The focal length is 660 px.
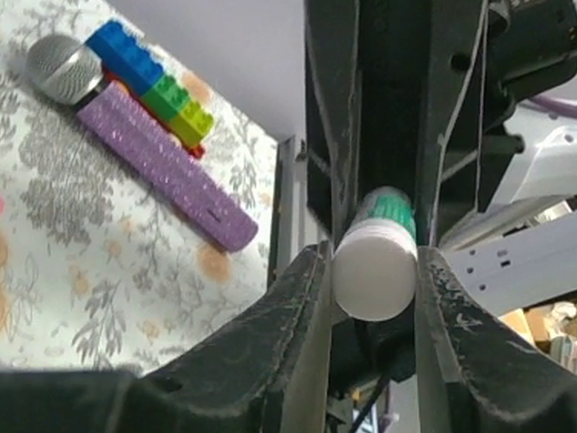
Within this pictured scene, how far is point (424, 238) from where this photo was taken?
20.2 centimetres

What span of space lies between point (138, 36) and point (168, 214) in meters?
0.217

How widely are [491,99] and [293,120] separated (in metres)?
0.486

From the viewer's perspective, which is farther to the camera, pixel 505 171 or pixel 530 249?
pixel 530 249

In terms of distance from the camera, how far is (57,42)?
537 millimetres

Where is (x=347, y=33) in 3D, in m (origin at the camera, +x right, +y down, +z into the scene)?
(0.022, -0.067, 0.239)

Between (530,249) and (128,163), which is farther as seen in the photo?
(128,163)

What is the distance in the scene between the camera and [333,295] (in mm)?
111

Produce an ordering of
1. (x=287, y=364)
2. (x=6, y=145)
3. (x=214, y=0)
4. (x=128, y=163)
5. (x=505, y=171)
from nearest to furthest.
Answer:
1. (x=287, y=364)
2. (x=505, y=171)
3. (x=6, y=145)
4. (x=128, y=163)
5. (x=214, y=0)

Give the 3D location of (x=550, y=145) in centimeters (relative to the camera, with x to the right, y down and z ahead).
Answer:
(16.1, -4.4, 38.8)

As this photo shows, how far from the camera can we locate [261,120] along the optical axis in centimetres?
82.6

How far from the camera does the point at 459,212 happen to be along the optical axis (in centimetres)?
25.4

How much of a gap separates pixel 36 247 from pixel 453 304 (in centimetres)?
42.8

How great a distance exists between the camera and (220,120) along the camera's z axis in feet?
2.422

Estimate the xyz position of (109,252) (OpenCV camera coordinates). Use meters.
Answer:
(-0.133, 0.027, 0.528)

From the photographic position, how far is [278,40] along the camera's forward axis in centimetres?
74.8

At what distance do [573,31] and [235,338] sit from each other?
292 millimetres

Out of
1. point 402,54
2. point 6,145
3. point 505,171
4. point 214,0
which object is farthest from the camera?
point 214,0

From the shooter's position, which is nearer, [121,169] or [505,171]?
[505,171]

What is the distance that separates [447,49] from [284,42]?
0.543 m

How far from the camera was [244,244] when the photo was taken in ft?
2.041

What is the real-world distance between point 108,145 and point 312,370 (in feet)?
1.744

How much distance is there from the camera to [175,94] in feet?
1.998
